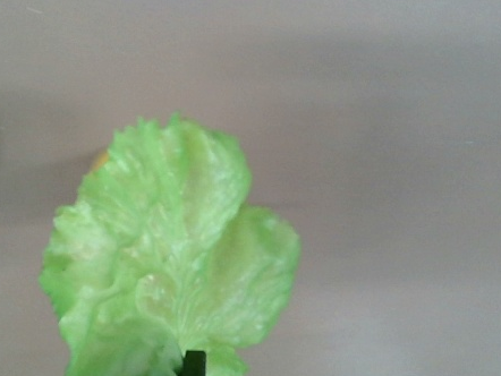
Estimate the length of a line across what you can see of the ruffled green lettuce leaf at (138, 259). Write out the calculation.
True size ≈ 8.6 cm
Opposite edges: (51, 236), (287, 300)
Apparent size = √((287 − 51)² + (300 − 236)²) = 245 px
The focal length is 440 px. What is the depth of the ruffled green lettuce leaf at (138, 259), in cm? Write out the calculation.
Depth = focal length × true size ÷ apparent size = 440 × 8.6 ÷ 245 = 15.4 cm
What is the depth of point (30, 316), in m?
0.487
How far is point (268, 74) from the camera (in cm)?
37.6
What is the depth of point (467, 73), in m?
0.393
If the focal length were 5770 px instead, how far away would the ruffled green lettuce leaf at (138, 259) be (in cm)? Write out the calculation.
Depth = focal length × true size ÷ apparent size = 5770 × 8.6 ÷ 245 = 202.5 cm
